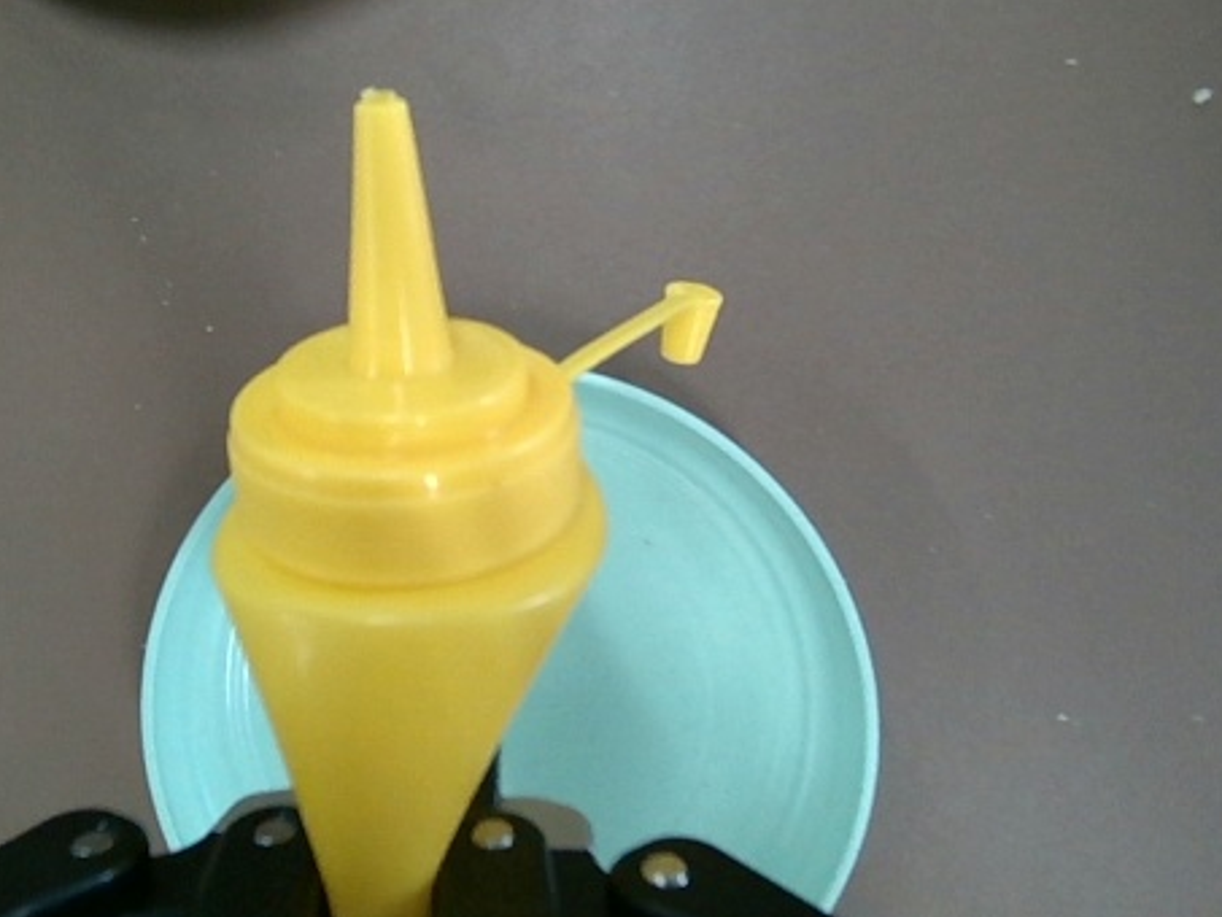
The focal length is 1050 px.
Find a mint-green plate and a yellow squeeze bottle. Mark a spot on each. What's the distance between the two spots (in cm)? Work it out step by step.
Mint-green plate: at (702, 705), depth ≈ 29.5 cm
Yellow squeeze bottle: at (408, 543), depth ≈ 9.0 cm
Gap in the image plane ≈ 10.1 cm
Depth gap = 29.5 − 9.0 = 20.5 cm
Total distance = √(gap in the image plane² + depth gap²) = √(10.1² + 20.5²) = 22.9 cm
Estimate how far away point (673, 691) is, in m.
0.29
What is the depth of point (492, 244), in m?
0.30
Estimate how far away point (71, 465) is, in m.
0.32
